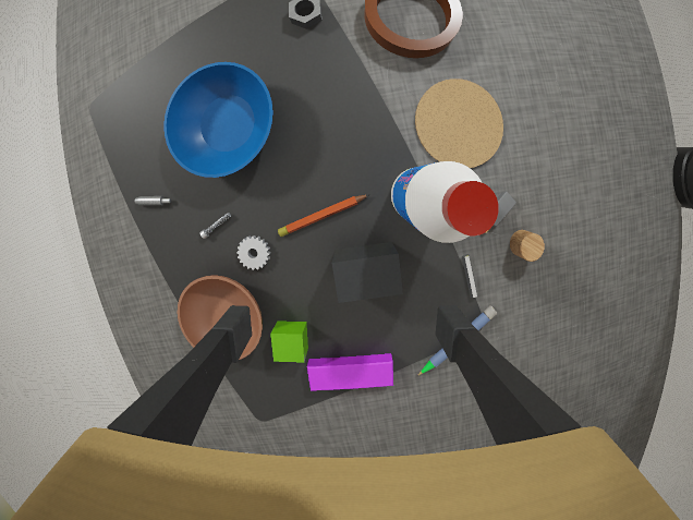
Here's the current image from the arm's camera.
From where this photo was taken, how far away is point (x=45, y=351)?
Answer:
Looks like 133.6 cm.
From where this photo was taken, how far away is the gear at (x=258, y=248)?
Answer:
Looks like 35.6 cm.
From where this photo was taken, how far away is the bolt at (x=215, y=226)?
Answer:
Looks like 35.3 cm.
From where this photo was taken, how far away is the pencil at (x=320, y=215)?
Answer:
Looks like 34.7 cm.
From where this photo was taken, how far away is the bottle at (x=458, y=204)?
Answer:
Looks like 17.9 cm.
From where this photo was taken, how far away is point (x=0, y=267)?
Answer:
Looks like 124.2 cm.
